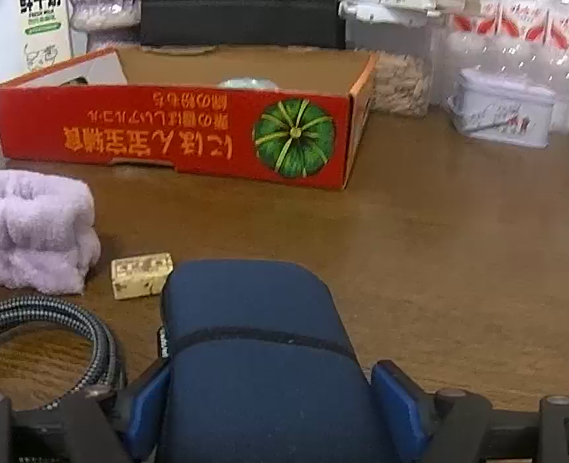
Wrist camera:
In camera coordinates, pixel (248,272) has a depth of 0.161 meters.
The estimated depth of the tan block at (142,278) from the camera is 0.231 meters.
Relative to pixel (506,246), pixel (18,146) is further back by 0.112 meters.
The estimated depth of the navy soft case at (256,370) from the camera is 0.120 meters.
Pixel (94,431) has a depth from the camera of 0.075 meters.
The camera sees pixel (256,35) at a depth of 0.538 meters.
